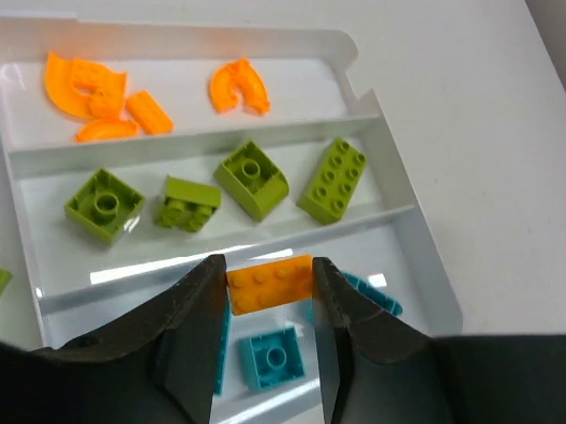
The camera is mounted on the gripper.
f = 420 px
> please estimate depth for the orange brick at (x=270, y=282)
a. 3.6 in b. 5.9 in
b
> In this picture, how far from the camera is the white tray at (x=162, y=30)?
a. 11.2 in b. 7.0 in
a
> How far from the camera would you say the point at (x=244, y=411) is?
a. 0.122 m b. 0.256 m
b
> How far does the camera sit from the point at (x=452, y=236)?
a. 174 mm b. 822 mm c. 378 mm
c
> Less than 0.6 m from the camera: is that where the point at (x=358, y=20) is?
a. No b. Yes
b
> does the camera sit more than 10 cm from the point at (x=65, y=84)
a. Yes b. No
a
